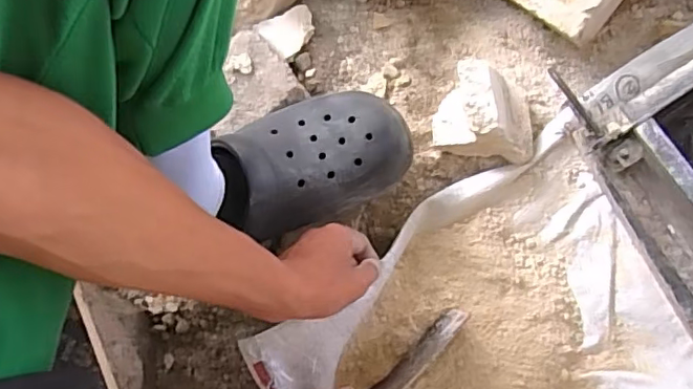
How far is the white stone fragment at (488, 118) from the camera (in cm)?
60.4
